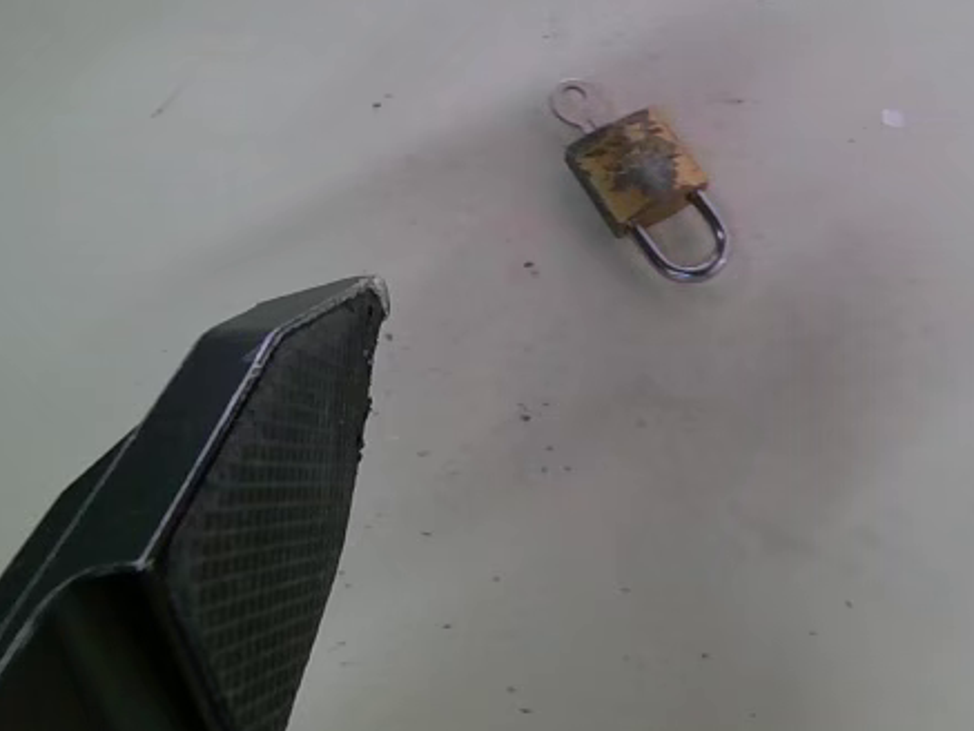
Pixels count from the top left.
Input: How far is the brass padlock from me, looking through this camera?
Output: approximately 7.2 in
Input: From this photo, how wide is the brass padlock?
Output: approximately 0.9 in
